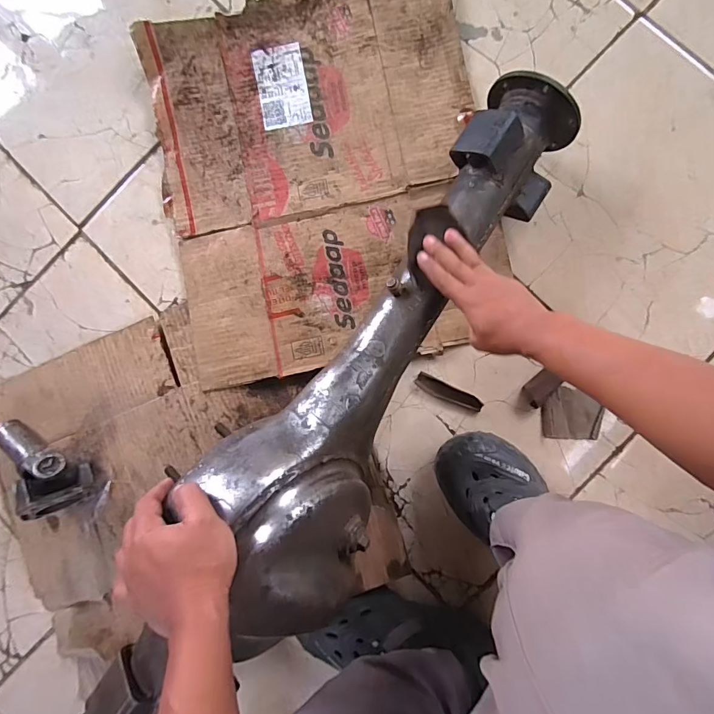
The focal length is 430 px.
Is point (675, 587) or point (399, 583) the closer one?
point (675, 587)

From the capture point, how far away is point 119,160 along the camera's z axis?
2.229 feet

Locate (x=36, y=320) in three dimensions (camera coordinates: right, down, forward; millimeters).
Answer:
(-507, -61, 711)

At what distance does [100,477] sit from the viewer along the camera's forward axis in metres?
0.686

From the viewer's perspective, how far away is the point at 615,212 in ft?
1.927

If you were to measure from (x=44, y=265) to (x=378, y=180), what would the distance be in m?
0.550

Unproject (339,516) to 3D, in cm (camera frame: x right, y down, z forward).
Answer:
(-1.7, 16.6, 46.7)

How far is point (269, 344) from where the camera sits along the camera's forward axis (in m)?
0.635

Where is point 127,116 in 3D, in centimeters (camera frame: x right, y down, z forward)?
(-36.1, -38.3, 67.4)

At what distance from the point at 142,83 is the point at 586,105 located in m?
0.679

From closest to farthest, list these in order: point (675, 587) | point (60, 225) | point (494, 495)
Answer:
1. point (675, 587)
2. point (494, 495)
3. point (60, 225)

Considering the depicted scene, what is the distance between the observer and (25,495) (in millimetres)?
625

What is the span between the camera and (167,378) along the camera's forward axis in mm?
665

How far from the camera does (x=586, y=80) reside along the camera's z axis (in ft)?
1.902

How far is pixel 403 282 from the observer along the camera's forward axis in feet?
1.634

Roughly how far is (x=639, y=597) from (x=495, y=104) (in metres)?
0.585

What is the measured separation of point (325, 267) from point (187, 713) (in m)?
0.495

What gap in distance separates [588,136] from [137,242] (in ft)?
2.277

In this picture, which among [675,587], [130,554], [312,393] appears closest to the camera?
[675,587]

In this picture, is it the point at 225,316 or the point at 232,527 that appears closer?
the point at 232,527

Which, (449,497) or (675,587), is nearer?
(675,587)

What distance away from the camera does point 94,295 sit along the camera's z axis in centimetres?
69.1

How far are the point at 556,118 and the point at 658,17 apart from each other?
0.285 m
